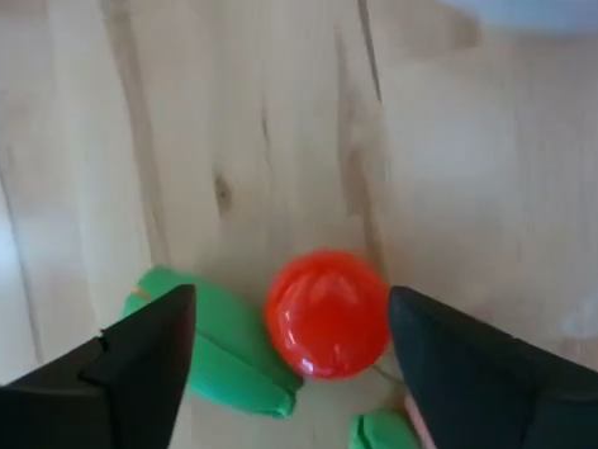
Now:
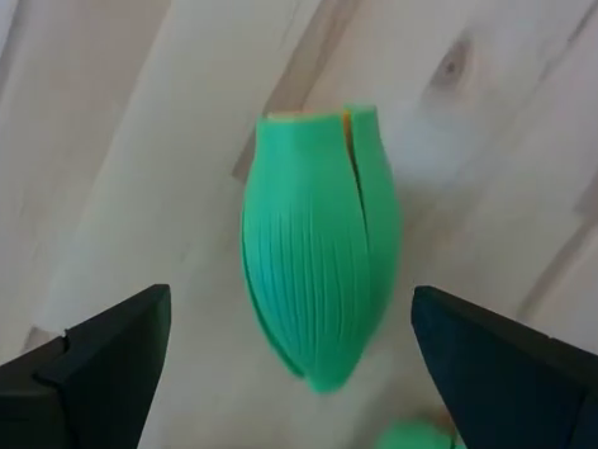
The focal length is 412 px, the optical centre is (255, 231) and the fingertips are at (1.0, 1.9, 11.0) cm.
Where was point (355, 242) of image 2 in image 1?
[211, 338]
